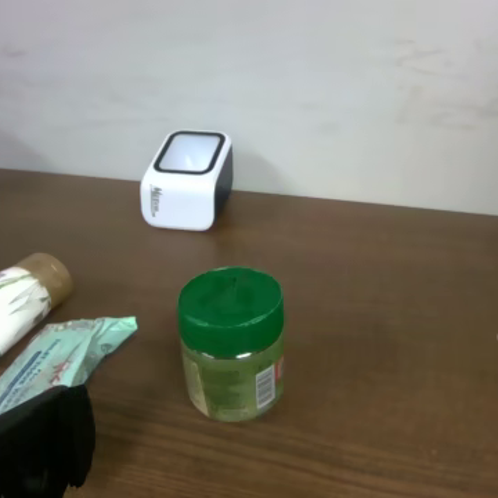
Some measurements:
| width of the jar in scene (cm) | 6 |
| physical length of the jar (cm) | 10 |
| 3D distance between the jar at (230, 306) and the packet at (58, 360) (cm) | 12 |
